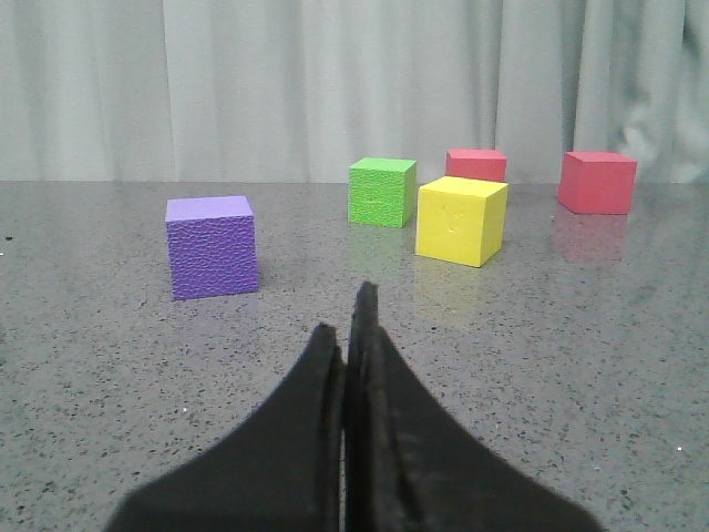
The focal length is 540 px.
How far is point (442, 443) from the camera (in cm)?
7.4
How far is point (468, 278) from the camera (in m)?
0.434
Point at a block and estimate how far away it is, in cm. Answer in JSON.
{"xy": [211, 229], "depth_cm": 38.1}
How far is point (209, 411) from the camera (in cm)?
27.1
